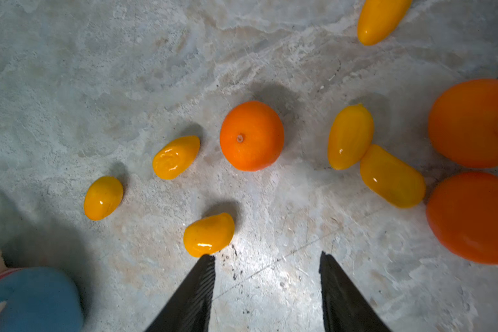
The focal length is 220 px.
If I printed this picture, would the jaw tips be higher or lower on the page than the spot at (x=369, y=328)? Higher.
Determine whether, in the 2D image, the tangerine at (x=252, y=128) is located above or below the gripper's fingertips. Above.
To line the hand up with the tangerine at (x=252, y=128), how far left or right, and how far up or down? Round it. Left by 1 cm, up by 4 cm.
